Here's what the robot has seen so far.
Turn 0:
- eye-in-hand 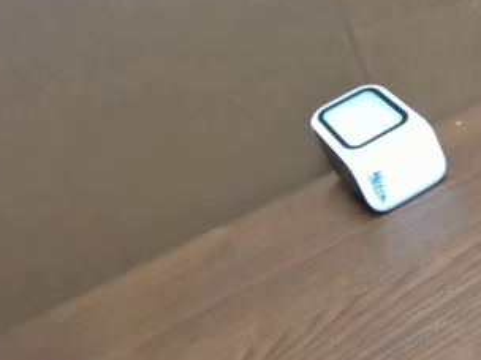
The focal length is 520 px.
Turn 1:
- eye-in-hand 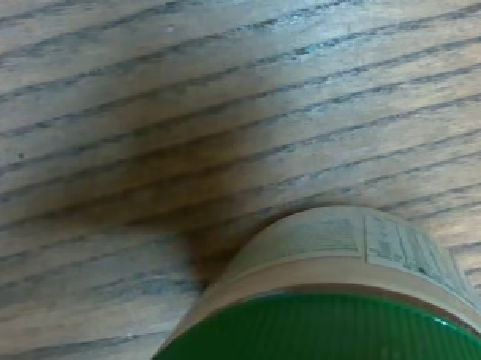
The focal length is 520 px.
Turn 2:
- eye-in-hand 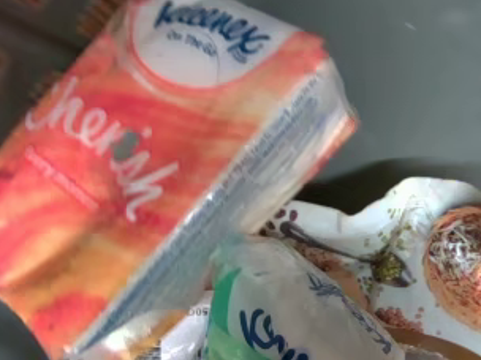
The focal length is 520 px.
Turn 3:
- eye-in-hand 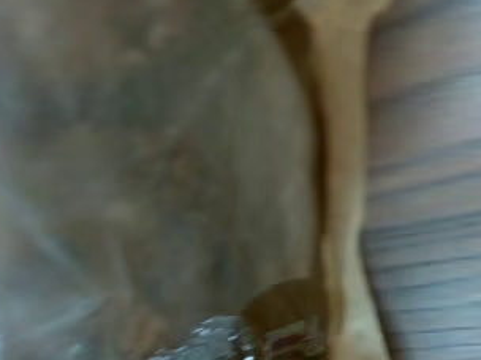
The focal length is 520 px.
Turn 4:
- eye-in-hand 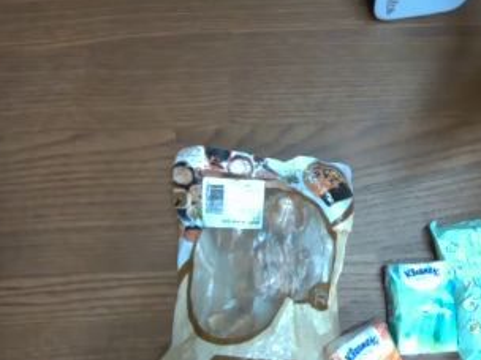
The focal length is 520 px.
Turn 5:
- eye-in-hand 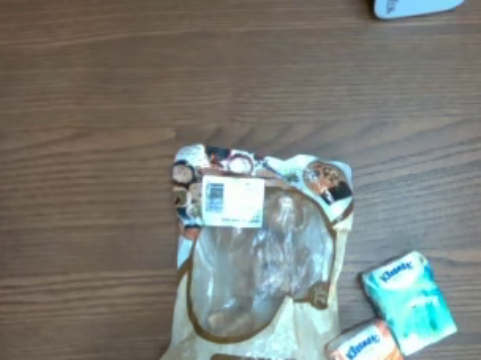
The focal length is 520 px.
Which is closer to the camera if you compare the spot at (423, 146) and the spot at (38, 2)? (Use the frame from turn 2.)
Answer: spot at (38, 2)
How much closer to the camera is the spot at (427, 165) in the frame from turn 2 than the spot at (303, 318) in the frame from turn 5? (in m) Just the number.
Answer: 0.269
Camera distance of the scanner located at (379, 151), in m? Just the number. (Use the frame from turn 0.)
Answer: 0.468
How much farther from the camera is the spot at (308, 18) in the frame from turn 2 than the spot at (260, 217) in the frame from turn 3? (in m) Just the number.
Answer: 0.025
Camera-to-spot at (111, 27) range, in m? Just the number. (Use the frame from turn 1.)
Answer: 0.125
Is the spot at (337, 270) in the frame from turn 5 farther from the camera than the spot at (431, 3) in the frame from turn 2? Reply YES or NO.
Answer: YES.
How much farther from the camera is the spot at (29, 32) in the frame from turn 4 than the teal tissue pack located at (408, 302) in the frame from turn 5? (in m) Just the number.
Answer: 0.112
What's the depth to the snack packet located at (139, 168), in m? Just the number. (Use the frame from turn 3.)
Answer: 0.120
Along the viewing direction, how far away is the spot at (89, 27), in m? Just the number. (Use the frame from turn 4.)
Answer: 0.497
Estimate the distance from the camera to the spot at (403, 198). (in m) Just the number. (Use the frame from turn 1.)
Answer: 0.134
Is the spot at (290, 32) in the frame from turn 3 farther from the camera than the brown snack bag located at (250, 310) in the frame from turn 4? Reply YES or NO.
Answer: NO.
